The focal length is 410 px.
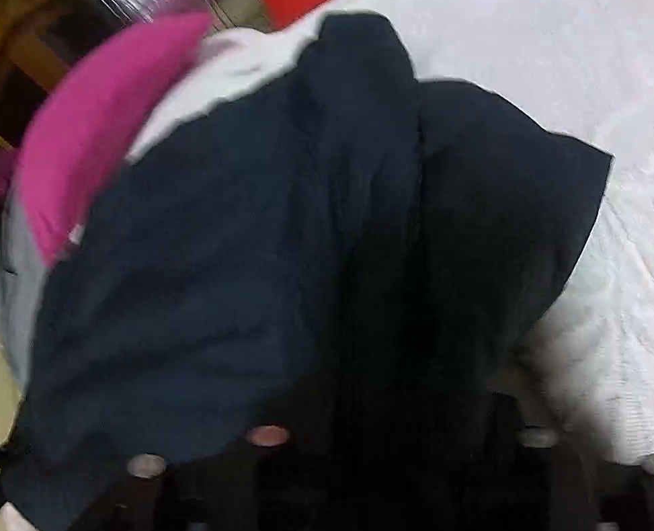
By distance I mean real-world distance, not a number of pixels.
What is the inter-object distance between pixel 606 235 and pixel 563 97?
8.7 cm

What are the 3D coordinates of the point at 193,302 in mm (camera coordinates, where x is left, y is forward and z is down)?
(65, 191, 18)

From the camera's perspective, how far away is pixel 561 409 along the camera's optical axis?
4.44 inches

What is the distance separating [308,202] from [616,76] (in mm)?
168

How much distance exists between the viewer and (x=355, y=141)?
0.167 meters

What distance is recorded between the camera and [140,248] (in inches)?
9.37

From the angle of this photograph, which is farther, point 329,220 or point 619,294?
point 329,220

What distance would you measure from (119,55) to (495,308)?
0.558m

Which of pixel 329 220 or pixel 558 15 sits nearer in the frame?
pixel 329 220

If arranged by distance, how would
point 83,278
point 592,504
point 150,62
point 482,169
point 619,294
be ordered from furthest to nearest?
point 150,62 → point 83,278 → point 482,169 → point 619,294 → point 592,504

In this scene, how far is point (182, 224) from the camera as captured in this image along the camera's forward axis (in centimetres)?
22.5

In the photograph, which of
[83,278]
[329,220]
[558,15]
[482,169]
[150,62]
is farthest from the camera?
[150,62]

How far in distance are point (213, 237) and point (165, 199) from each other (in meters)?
0.061

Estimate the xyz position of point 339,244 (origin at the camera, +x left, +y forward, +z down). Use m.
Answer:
(-0.005, 0.156, -0.008)

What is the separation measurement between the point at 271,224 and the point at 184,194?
79 millimetres

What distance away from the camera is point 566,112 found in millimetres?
166

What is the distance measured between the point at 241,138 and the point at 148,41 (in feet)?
1.197

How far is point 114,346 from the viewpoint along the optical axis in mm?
209

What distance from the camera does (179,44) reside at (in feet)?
1.474

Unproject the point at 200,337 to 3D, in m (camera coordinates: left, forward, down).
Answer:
(0.058, 0.181, 0.033)

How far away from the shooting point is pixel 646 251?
11.5 cm

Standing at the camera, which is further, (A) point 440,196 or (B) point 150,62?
(B) point 150,62

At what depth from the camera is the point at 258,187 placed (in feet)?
0.673
